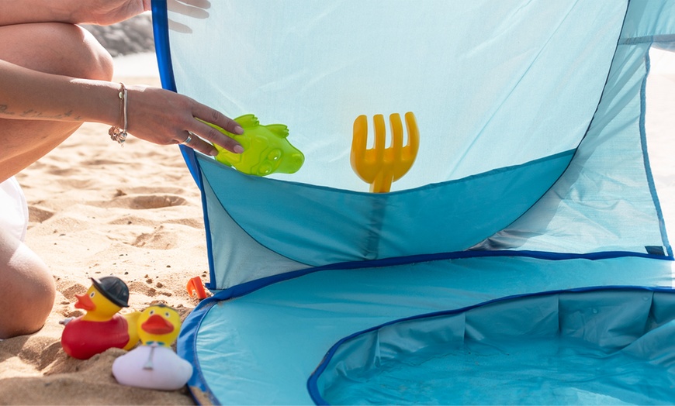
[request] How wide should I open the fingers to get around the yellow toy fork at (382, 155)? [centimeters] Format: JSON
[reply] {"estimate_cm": 8.8}
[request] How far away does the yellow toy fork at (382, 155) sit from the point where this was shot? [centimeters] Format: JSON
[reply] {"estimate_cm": 138.8}
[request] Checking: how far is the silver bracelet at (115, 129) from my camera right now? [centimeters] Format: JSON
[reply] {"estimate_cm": 132.3}
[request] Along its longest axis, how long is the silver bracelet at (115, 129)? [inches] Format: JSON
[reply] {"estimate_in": 2.9}
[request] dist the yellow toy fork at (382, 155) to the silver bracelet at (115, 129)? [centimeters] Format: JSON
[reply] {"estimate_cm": 34.6}
